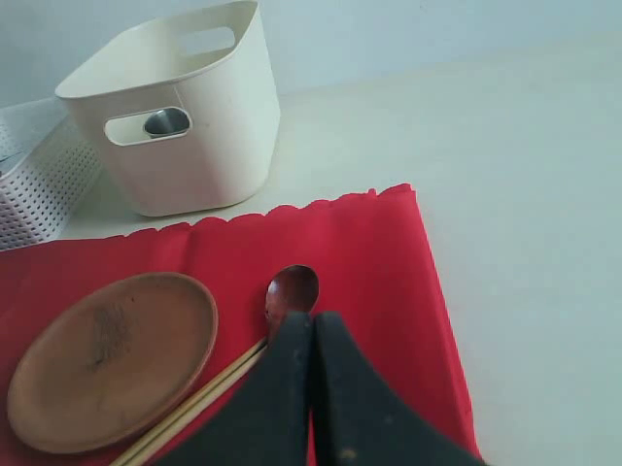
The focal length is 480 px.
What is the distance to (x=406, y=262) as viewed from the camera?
0.358 meters

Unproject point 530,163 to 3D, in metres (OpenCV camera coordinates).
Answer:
(0.200, -0.046, 0.437)

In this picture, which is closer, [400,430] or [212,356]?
[400,430]

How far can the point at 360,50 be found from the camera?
2.143 feet

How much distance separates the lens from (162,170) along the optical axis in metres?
0.460

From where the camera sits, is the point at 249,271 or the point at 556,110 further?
the point at 556,110

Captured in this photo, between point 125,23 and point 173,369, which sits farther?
point 125,23

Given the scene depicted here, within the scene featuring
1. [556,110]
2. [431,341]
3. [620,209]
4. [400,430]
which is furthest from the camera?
[556,110]

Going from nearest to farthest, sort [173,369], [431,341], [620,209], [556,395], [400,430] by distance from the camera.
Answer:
[400,430] < [556,395] < [431,341] < [173,369] < [620,209]

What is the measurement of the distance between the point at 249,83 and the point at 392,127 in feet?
0.581

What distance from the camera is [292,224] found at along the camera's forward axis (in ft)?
1.413

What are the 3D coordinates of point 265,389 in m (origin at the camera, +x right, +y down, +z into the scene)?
(-0.007, 0.029, 0.081)

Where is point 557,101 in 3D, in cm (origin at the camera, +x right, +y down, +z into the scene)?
(26.3, -12.0, 51.3)

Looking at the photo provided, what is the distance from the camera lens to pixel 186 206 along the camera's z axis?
490 mm

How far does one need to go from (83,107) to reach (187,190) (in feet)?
0.384

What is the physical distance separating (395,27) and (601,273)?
426mm

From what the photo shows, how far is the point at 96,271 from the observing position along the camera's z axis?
44.2cm

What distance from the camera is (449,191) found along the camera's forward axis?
0.430m

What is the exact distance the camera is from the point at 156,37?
0.609 meters

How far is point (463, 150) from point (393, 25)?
0.242 m

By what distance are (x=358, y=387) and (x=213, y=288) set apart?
0.320 metres

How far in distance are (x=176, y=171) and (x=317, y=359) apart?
0.392m

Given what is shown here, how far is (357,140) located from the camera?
54.1 centimetres
